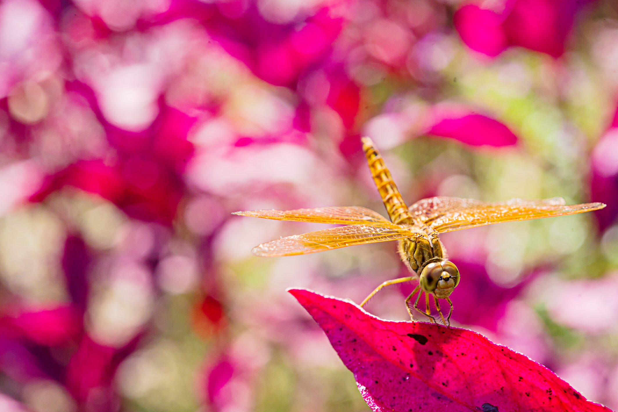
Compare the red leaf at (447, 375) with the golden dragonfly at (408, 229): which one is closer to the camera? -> red leaf
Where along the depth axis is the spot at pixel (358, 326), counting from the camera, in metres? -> 0.111
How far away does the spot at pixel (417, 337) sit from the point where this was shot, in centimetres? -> 11.1
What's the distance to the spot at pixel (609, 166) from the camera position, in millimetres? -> 210
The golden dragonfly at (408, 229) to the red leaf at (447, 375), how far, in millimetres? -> 41
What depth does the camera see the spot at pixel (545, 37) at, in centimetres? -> 21.4
